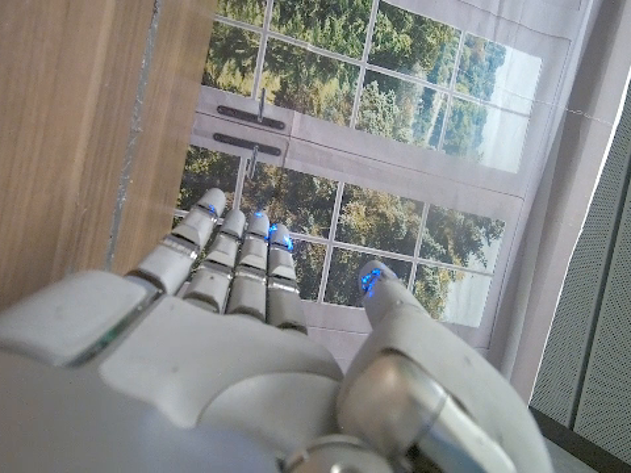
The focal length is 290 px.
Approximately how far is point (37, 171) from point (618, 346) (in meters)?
1.612

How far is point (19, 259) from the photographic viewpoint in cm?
14.4

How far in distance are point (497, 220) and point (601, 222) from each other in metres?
0.868

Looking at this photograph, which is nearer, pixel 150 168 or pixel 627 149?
pixel 150 168

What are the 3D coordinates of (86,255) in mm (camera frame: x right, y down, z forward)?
(-180, 14, 215)

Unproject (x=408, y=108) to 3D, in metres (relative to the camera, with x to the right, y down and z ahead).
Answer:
(0.183, -0.238, 0.622)

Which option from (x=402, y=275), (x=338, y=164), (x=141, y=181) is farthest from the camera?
(x=402, y=275)

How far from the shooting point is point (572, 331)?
1.234 meters

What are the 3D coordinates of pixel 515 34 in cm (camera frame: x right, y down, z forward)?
(41.5, -39.0, 67.1)

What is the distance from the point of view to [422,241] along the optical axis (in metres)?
0.653

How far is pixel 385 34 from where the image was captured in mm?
600

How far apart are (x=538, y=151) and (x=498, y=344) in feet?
1.351

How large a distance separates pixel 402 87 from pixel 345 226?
0.282 metres

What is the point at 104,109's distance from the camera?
203mm

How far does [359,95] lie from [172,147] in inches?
14.53

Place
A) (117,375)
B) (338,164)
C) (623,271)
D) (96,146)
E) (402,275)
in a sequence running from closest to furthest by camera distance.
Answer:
(117,375), (96,146), (338,164), (402,275), (623,271)

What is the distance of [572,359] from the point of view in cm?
122.2

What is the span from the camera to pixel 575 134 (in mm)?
707

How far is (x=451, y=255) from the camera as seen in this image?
0.673 meters

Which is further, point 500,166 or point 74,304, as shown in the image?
point 500,166

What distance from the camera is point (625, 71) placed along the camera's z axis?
70.5 centimetres

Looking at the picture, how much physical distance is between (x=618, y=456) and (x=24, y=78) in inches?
66.61

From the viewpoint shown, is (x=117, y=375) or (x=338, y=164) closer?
(x=117, y=375)
